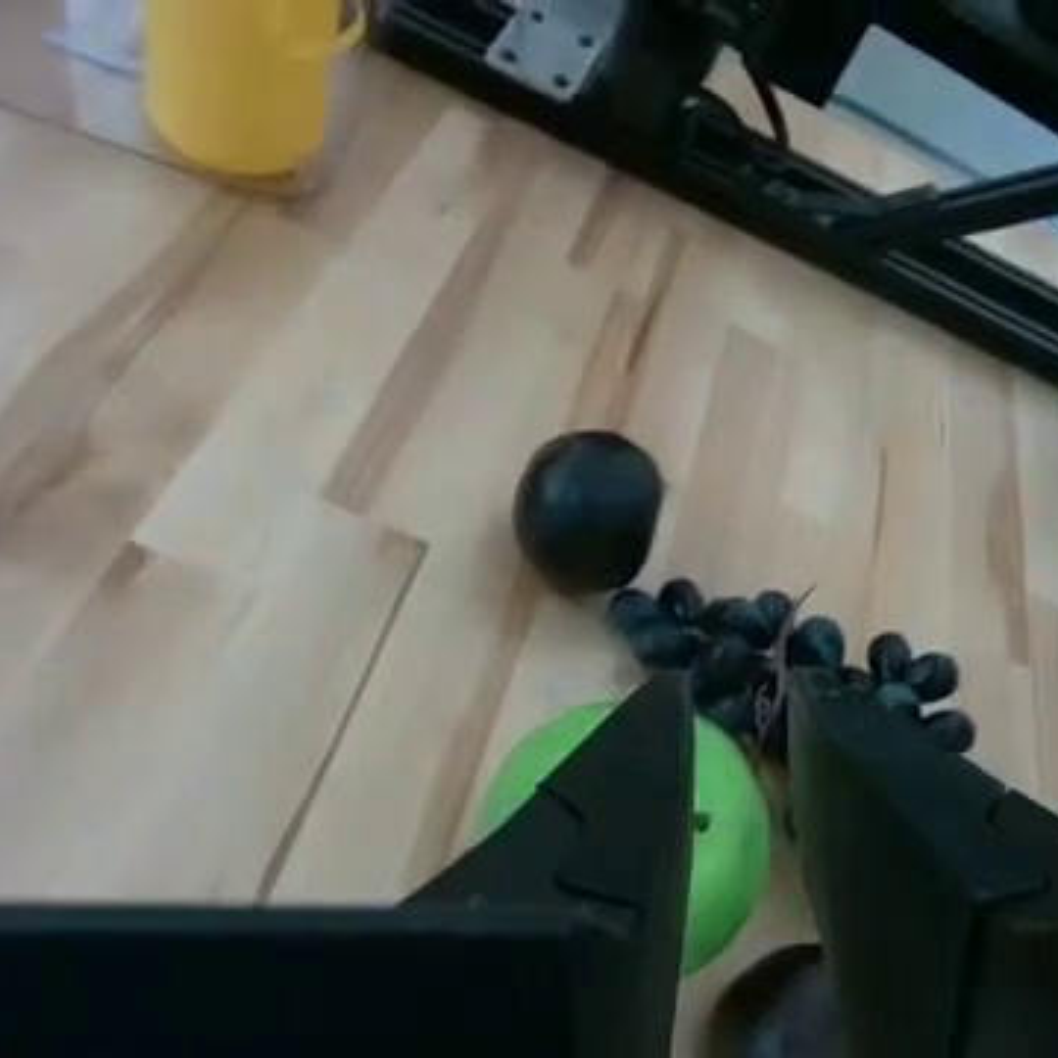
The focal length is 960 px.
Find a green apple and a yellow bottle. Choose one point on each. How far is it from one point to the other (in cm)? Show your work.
Green apple: at (727, 794), depth ≈ 25.3 cm
Yellow bottle: at (236, 54), depth ≈ 36.0 cm
Gap in the image plane ≈ 31.0 cm
Depth gap = 36.0 - 25.3 = 10.7 cm
Straight-line distance = √(gap in the image plane² + depth gap²) = √(31.0² + 10.7²) = 32.8 cm
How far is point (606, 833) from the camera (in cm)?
6.7
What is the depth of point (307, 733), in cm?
29.1
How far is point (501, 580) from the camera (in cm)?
34.9
